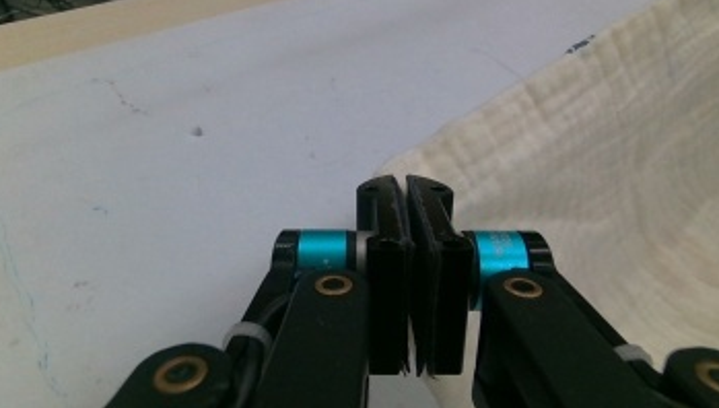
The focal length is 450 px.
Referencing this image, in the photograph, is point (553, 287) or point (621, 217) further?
point (621, 217)

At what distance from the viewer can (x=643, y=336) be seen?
185 mm

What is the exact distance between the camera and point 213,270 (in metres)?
0.178

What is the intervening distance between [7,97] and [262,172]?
137 millimetres

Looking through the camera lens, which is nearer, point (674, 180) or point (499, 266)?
point (499, 266)

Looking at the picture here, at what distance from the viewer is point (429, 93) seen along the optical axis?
0.872 ft

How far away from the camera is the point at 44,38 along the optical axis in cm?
26.3

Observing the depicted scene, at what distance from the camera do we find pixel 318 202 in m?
0.206

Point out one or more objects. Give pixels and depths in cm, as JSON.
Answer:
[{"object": "mat", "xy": [176, 132], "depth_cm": 22.1}]

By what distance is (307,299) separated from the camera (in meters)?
0.068

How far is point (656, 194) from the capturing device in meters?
0.213

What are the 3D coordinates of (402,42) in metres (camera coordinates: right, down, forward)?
(0.029, -0.108, 0.296)

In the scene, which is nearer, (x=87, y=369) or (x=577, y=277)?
(x=87, y=369)

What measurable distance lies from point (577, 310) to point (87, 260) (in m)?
0.176

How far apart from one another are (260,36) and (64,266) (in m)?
0.178

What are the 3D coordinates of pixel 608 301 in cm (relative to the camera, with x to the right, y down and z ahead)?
(10.7, 4.2, 19.2)

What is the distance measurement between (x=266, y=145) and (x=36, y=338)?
12.2cm

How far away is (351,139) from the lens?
234 mm
